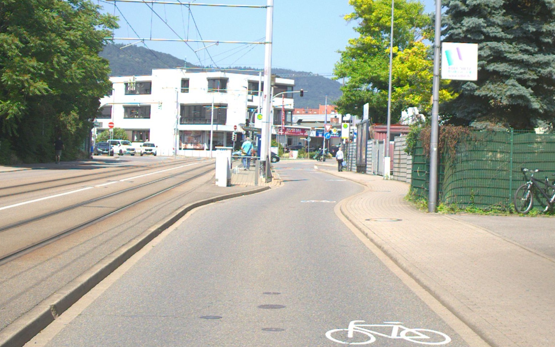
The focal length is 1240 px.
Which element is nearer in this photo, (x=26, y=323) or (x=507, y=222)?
(x=26, y=323)

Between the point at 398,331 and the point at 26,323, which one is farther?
the point at 398,331

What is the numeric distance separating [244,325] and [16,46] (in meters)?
52.4

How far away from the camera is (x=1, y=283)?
1217 cm

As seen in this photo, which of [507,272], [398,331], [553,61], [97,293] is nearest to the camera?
[398,331]

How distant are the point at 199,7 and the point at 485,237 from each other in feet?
113

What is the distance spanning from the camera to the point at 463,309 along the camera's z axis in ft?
37.8

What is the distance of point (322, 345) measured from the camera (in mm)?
9558

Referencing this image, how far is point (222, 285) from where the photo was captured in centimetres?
1357

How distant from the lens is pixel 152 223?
22.1 metres

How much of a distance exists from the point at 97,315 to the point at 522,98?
80.7ft

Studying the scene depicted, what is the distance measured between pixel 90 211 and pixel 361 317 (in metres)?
14.3

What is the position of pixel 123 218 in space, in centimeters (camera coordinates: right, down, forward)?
(-282, 82, 2265)

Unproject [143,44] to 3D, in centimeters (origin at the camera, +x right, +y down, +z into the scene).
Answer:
(-576, -551, 5314)

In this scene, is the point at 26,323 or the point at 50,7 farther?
the point at 50,7

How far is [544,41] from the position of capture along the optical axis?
35054mm

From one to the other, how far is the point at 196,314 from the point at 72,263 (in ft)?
11.7

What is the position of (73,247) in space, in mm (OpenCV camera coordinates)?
(-2686, 974, 16329)

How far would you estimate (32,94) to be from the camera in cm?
6317

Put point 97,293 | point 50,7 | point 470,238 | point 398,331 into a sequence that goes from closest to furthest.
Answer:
1. point 398,331
2. point 97,293
3. point 470,238
4. point 50,7

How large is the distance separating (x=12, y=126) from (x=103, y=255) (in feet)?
195

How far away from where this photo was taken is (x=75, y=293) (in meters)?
11.8

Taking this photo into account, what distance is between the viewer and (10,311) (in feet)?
33.8
